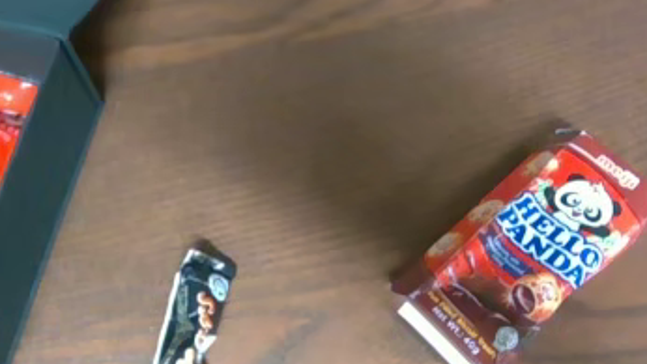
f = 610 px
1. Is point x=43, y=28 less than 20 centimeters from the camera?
no
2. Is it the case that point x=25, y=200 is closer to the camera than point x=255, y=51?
yes
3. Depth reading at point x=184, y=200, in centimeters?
36.3 centimeters
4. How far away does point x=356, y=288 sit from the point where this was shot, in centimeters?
35.8 centimeters
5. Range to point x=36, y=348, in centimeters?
32.8 centimeters
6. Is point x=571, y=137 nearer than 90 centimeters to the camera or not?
yes
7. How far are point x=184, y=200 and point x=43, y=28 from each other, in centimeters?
12.5 centimeters
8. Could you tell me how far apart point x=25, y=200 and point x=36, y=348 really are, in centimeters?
9.0 centimeters
